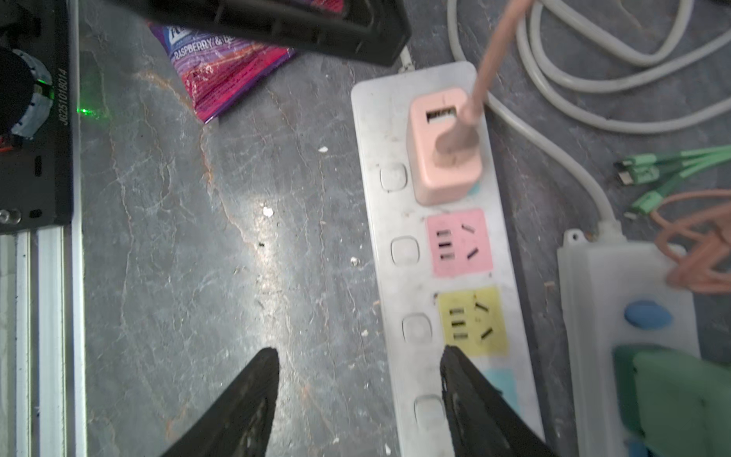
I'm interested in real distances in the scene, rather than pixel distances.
> How far off is the spot at pixel (572, 24) from the spot at pixel (472, 326)?
20.9 cm
> How far off is the spot at pixel (80, 55) from the spot at pixel (287, 212)?
22.0 cm
> How far off is the spot at pixel (585, 332) from the spot at pixel (603, 236)?
5.5 cm
> Roughly how much farther back than the spot at pixel (472, 326) is the spot at pixel (572, 24)?
3.3 cm
> How far does the spot at pixel (378, 399) lie from the point of view of this shot?
18.2 cm
> Camera-to-spot at pixel (585, 332) range?
15.6 cm
> closer to camera: the spot at pixel (603, 236) or the spot at pixel (80, 55)?
the spot at pixel (603, 236)
